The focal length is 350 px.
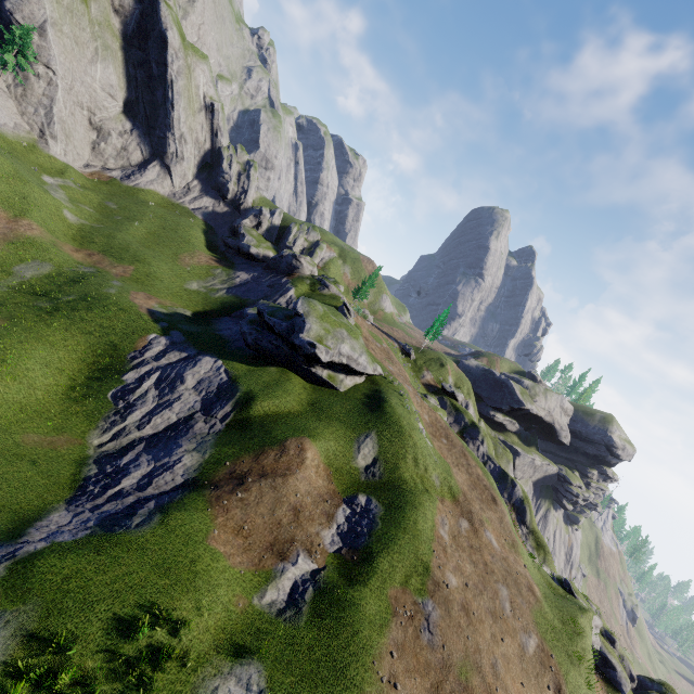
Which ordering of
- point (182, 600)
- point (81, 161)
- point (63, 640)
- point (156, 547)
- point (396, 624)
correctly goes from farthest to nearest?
point (81, 161) → point (396, 624) → point (156, 547) → point (182, 600) → point (63, 640)

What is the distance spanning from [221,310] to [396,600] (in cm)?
3960

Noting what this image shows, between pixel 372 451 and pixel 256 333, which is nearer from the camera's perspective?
pixel 372 451

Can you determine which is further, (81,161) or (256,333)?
(81,161)

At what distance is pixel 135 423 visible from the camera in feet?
90.8

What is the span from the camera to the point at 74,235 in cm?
4516

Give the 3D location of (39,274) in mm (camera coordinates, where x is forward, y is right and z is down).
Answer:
(35562, -31506, -7390)

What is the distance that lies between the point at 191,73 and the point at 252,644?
3367 inches

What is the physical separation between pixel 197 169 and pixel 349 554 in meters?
73.0

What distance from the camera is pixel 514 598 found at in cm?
2438

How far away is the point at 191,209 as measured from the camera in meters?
65.0

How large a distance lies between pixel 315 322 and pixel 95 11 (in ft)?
228

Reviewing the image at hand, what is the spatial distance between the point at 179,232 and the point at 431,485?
54192 mm

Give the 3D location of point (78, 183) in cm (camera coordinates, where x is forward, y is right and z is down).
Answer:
(5303, -4102, -2494)

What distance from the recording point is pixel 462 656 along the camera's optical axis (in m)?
18.4

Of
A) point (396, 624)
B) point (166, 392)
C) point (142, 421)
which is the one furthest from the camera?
point (166, 392)

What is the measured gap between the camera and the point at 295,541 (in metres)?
21.2

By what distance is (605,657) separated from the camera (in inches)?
1326

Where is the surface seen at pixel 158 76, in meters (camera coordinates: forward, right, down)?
(62.28, -33.77, -48.56)

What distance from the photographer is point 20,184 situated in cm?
4138

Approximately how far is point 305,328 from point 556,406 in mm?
61140

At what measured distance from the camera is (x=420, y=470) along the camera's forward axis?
101 feet
